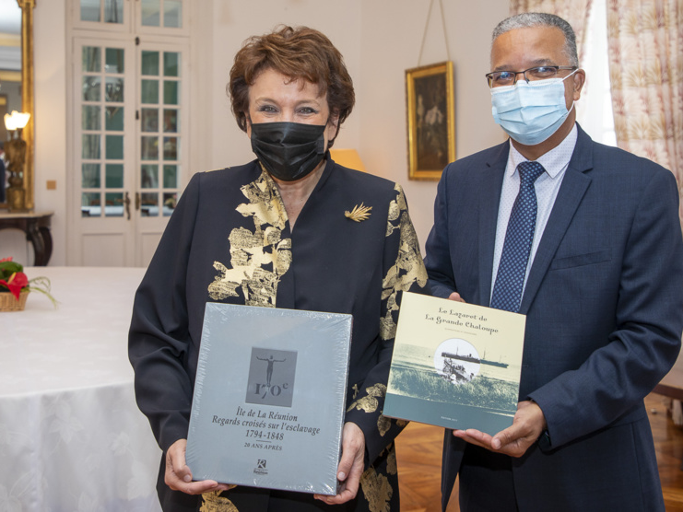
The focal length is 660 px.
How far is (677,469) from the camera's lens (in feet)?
12.2

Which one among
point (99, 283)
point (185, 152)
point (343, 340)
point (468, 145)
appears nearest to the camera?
point (343, 340)

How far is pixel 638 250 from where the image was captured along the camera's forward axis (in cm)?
145

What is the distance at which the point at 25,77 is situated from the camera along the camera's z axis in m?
6.86

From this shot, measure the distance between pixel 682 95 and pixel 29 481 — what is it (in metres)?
4.16

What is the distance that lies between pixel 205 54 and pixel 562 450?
714cm

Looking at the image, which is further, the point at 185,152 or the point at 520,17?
the point at 185,152

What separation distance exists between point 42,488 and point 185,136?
20.7ft

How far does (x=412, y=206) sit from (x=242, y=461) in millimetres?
5986

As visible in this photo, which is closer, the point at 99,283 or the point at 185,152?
the point at 99,283

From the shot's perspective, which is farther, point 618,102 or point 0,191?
point 0,191

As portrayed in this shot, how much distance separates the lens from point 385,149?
7.58 meters

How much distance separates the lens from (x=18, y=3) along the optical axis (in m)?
6.77

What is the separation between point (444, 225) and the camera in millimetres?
1814

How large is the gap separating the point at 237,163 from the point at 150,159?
1.04 m

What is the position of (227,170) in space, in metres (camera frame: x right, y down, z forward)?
(-0.26, -0.19, 1.47)

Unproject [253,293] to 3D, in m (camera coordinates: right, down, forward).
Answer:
(-0.18, 0.08, 1.35)

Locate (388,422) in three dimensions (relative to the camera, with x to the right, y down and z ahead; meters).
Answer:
(0.10, 0.34, 1.34)

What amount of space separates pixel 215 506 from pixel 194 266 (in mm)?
491

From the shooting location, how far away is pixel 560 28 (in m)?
1.59

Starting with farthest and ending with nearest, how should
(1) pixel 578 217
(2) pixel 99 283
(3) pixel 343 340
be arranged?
(2) pixel 99 283
(1) pixel 578 217
(3) pixel 343 340

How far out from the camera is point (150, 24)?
7654mm

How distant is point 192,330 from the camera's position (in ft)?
4.48
